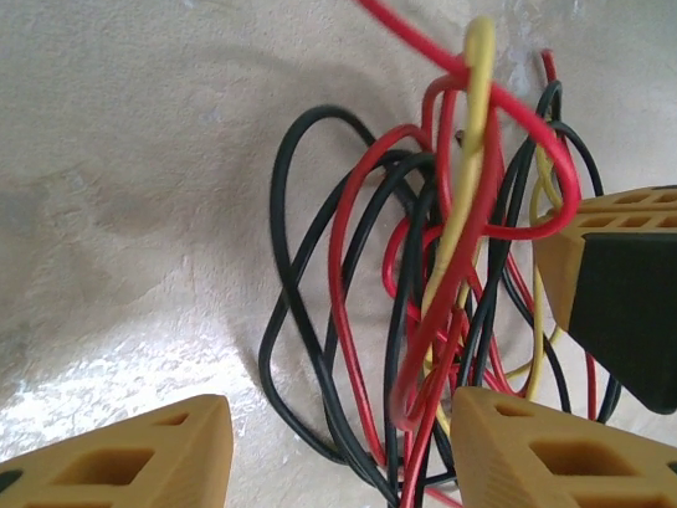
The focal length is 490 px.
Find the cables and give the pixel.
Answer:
(437, 287)

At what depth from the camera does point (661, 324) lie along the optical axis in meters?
0.13

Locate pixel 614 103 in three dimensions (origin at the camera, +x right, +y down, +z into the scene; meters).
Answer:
(0.123, -0.067, 0.213)

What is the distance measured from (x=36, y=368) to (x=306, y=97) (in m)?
0.09

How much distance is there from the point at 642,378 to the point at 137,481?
141mm

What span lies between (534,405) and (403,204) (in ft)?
0.26

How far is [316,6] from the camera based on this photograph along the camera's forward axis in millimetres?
119

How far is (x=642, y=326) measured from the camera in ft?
0.45

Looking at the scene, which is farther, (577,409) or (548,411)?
(577,409)

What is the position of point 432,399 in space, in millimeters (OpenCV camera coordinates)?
(26, 39, 133)

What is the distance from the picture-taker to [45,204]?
3.77 inches

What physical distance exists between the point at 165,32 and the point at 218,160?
3.0cm

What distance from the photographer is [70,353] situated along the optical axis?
0.11 meters

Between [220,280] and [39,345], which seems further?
[220,280]

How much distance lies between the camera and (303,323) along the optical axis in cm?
13.2

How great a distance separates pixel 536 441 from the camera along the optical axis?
0.07 metres

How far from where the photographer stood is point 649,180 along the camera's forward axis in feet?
0.82

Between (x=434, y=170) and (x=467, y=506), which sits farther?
(x=434, y=170)
